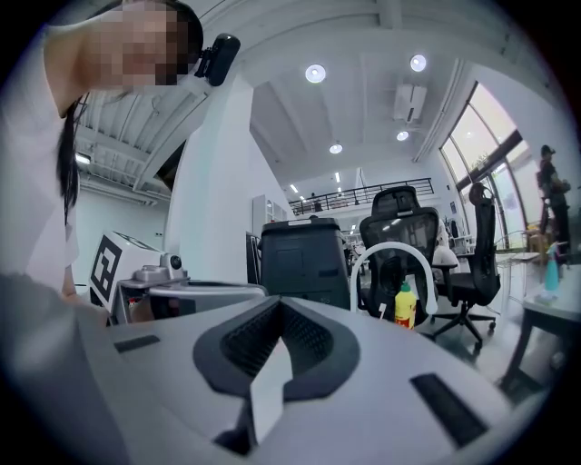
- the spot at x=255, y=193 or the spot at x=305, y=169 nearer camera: the spot at x=255, y=193
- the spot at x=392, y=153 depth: 4.2 metres
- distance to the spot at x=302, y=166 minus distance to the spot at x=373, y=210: 4.8 metres
